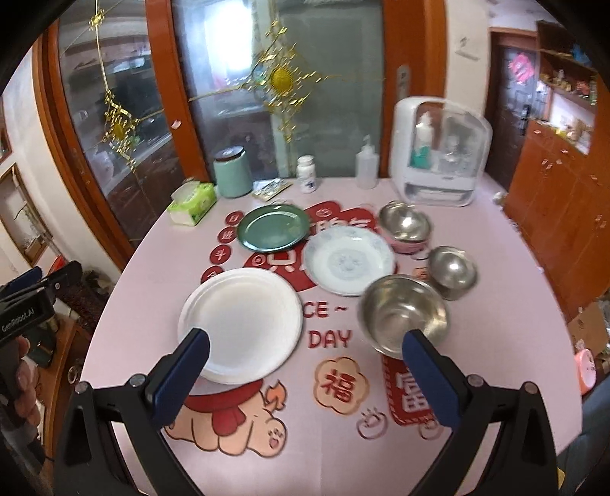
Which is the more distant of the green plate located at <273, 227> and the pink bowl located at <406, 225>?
The green plate.

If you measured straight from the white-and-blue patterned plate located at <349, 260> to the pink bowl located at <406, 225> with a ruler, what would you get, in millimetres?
153 millimetres.

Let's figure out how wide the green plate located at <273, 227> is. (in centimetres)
17.5 centimetres.

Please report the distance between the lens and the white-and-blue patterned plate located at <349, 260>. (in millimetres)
466 millimetres.

